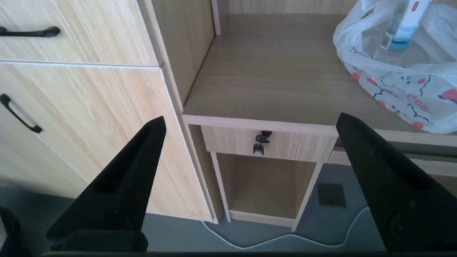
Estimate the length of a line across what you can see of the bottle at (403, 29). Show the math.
True span ≈ 5.3 cm
Edges: (389, 21), (413, 34)
Apparent span = sqrt((413 - 389)^2 + (34 - 21)^2) = 27 px
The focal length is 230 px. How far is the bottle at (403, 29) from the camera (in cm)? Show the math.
Depth = focal length * true span / apparent span = 230 * 5.3 / 27 = 45.1 cm
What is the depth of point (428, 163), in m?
0.490
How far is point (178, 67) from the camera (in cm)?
44.4
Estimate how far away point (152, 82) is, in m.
0.416
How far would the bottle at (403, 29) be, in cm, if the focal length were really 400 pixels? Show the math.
Depth = focal length * true span / apparent span = 400 * 5.3 / 27 = 78.5 cm
